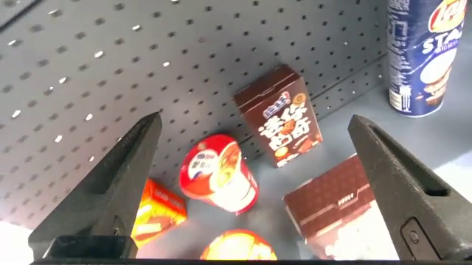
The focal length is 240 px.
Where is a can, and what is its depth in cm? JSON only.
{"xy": [217, 179], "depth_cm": 32.9}
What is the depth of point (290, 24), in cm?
31.1
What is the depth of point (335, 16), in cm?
32.2
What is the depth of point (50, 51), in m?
0.25
